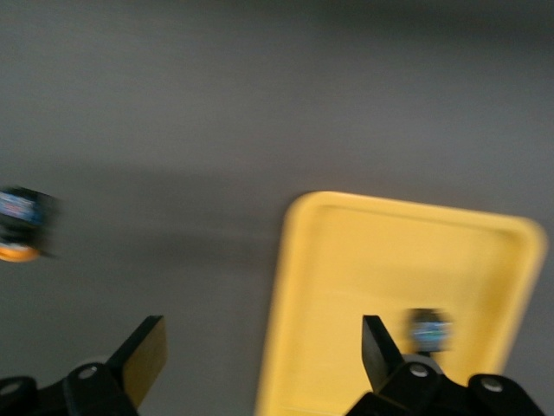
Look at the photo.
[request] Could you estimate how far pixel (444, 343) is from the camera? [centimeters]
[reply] 38.2
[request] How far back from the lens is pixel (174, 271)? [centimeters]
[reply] 40.6
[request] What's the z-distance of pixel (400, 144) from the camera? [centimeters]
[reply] 35.5
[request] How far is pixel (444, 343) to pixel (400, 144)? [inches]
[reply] 9.2
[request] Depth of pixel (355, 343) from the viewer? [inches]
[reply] 16.6
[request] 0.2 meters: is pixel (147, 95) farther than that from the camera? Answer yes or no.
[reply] Yes.
